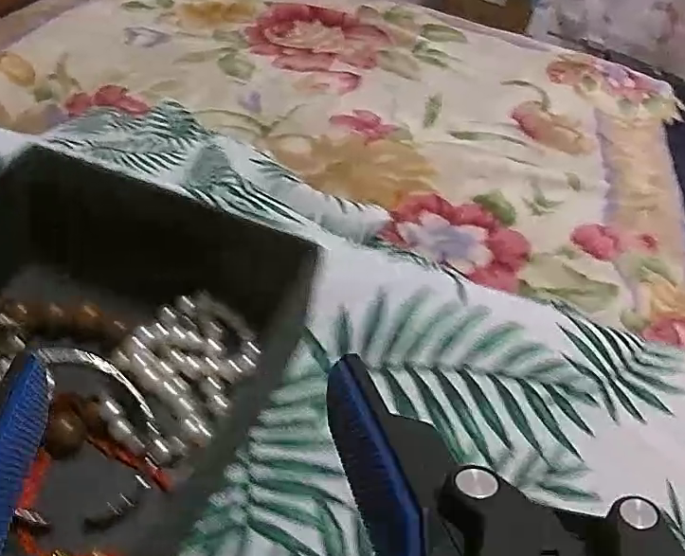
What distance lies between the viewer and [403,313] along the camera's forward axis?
0.817 feet

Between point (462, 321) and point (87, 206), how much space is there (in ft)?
0.533

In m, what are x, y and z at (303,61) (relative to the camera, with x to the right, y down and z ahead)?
(-0.058, -0.378, 0.978)

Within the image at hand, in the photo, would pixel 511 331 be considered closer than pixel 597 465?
No

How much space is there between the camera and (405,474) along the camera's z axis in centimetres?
9.0

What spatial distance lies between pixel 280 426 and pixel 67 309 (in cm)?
9.4

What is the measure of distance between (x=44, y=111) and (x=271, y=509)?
765 mm

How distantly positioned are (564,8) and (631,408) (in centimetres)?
186.5

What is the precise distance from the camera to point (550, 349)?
9.65 inches

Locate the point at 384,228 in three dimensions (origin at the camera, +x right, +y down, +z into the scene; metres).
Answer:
(0.048, -0.055, 0.664)

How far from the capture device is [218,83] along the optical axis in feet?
2.888

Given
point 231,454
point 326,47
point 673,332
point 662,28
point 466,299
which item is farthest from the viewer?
point 662,28

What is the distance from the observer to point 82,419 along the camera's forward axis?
0.181 m

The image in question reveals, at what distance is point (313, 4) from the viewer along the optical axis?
114.3 cm

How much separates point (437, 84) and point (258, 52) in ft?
1.068

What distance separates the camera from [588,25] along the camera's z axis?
5.643 feet

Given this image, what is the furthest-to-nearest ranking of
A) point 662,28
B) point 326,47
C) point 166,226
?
point 662,28, point 326,47, point 166,226

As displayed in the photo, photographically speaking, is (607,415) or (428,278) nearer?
(607,415)

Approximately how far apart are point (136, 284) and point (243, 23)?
0.973m

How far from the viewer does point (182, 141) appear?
0.658 meters

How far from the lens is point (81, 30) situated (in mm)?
895

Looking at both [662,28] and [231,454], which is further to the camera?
[662,28]

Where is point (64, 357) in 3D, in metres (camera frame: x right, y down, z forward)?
(-0.104, 0.032, 0.205)
